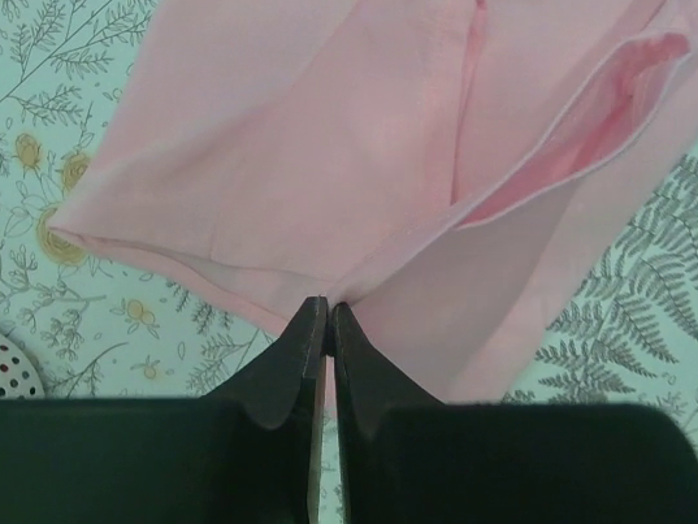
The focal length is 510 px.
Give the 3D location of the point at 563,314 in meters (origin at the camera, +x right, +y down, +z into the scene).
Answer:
(0.112, 0.027, 0.270)

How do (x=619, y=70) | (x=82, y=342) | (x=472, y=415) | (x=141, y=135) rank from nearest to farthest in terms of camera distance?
(x=472, y=415), (x=619, y=70), (x=141, y=135), (x=82, y=342)

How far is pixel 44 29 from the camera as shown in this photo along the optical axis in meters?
0.284

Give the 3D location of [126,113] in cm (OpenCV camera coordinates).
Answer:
(-12.8, -8.5, 28.5)

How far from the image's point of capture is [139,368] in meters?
0.326

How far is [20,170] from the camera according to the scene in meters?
0.308

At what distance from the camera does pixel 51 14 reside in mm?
282

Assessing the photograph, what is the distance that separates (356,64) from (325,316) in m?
0.173

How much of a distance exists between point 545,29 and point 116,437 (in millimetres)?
264

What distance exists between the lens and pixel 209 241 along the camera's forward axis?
29.6 cm

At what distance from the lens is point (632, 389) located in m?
0.274

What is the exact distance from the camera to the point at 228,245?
0.295m

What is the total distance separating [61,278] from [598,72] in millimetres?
326

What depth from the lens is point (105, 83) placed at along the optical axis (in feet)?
0.937

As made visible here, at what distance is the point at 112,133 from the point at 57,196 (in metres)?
0.059

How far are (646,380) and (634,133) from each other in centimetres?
12.9

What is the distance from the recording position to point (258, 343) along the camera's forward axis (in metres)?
0.307

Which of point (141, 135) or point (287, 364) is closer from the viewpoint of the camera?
point (287, 364)

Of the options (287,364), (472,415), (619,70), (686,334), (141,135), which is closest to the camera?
(472,415)

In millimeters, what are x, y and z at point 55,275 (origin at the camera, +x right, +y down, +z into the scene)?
(-190, 8, 321)

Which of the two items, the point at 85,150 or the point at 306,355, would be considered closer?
the point at 306,355

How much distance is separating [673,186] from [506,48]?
0.105 meters

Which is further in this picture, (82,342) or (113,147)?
(82,342)
